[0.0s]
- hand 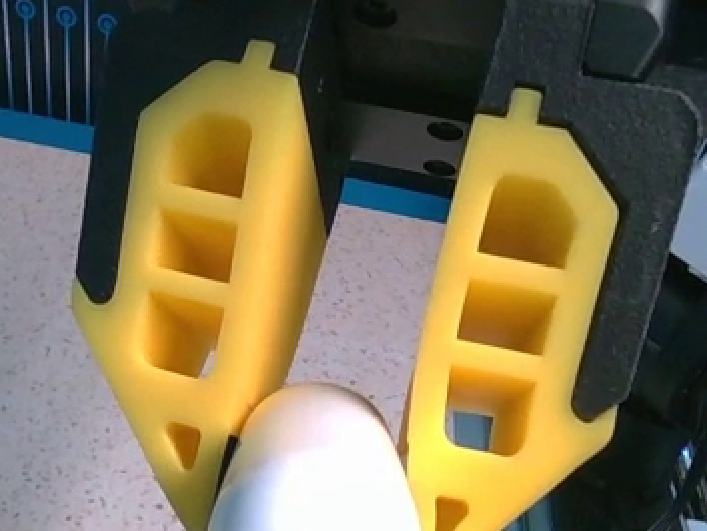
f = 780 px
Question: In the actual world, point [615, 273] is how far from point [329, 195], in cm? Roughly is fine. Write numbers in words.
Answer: six centimetres

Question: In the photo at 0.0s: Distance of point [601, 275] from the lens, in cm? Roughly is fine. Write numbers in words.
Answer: nine centimetres

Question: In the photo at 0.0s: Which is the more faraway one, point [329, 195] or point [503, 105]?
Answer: point [329, 195]

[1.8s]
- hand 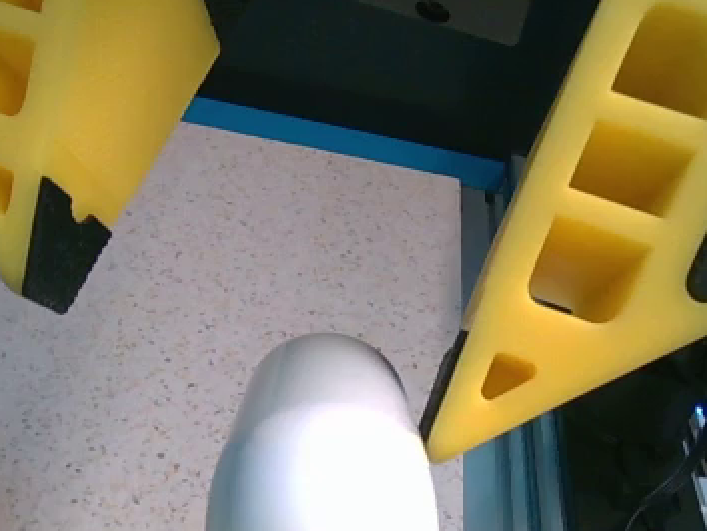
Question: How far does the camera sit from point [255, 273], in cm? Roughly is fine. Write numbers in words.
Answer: fifty-one centimetres

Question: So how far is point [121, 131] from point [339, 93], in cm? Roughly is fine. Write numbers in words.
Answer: sixty centimetres

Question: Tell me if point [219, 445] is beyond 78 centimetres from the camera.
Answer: no

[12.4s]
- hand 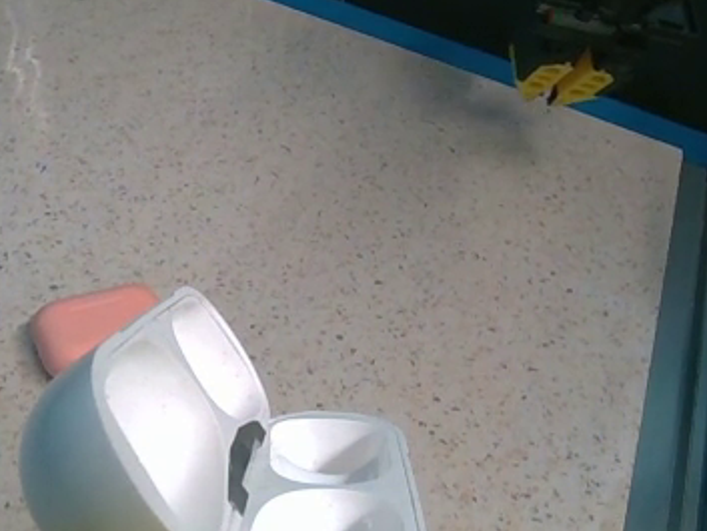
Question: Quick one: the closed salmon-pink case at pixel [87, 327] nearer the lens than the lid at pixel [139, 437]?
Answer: no

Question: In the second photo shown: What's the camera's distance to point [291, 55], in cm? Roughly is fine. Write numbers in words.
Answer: sixty-eight centimetres

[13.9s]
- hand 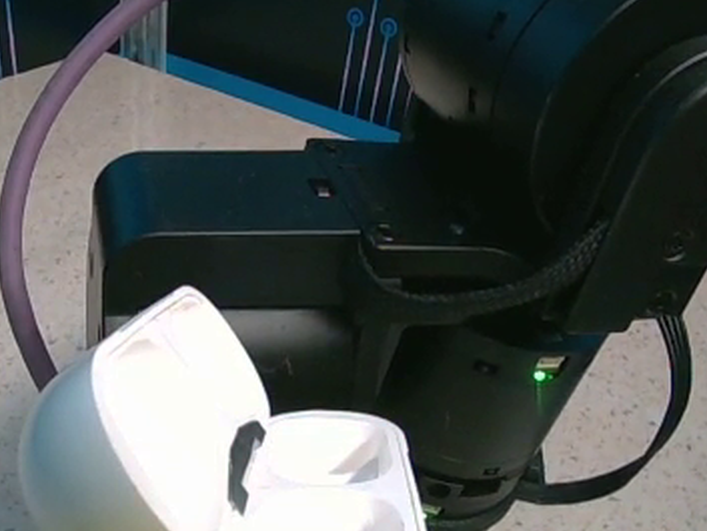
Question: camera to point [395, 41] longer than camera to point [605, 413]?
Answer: yes

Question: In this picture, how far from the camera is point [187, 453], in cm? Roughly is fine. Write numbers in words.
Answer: seven centimetres

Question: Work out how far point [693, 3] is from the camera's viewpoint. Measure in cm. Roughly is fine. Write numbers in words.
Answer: thirteen centimetres

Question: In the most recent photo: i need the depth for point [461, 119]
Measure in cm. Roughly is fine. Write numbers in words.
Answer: seventeen centimetres

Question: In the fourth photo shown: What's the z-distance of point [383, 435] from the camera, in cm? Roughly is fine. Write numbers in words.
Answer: ten centimetres

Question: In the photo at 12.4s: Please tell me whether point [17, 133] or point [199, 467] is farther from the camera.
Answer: point [17, 133]

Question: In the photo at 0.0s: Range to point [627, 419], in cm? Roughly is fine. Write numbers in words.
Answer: forty-one centimetres

